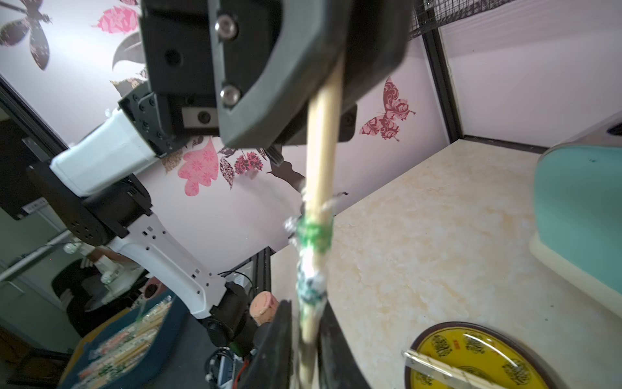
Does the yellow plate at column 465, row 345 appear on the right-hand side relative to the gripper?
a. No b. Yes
b

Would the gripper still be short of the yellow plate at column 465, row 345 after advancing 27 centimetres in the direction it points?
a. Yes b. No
b

